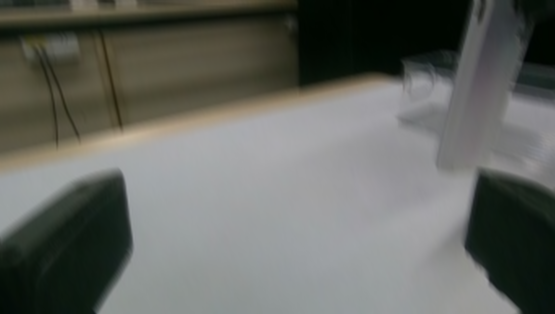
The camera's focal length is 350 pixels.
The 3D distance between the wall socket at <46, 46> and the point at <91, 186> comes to 136.5 cm.
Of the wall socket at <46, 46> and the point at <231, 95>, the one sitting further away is the point at <231, 95>.
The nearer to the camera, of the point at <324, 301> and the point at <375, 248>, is the point at <324, 301>.
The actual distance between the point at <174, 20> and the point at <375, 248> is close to 108.6 cm.
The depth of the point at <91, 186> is 7.9 cm.
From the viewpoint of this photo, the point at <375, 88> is 58.9 cm away.
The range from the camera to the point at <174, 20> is 112.2 cm.
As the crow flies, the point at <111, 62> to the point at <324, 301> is 139.3 cm.
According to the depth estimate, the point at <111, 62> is 133.8 cm from the camera.
